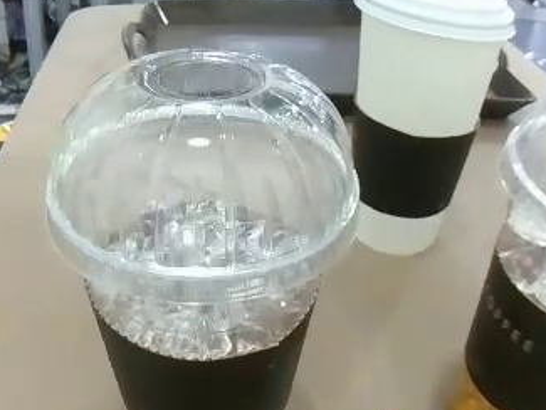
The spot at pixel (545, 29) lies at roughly 159.7 in from the camera.
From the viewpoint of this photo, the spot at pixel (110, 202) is 5.9 in away.
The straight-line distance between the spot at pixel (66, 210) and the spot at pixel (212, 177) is 1.5 in.
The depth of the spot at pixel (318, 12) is 29.4 in.
